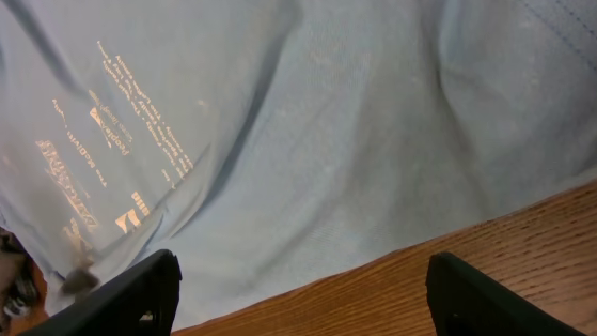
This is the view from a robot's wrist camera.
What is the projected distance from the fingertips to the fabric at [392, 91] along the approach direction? About 8.2 cm
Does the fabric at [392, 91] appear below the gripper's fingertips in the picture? No
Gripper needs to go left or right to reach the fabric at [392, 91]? Right
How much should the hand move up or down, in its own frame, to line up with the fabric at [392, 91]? 2.6 cm up
